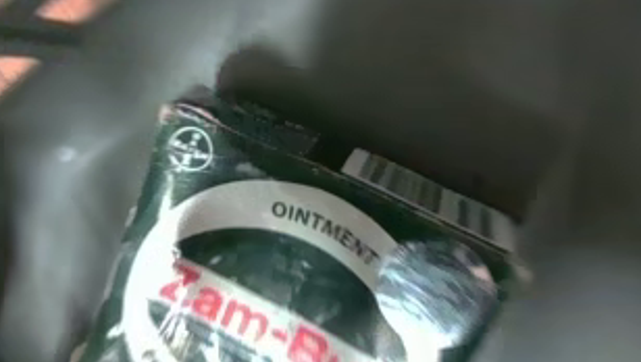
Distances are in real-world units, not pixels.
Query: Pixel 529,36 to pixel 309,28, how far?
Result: 3.9 centimeters
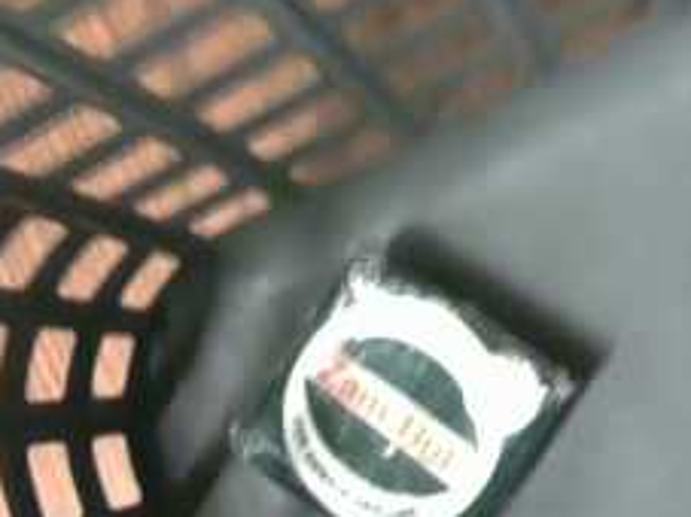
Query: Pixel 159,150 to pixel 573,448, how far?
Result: 12.6 centimeters
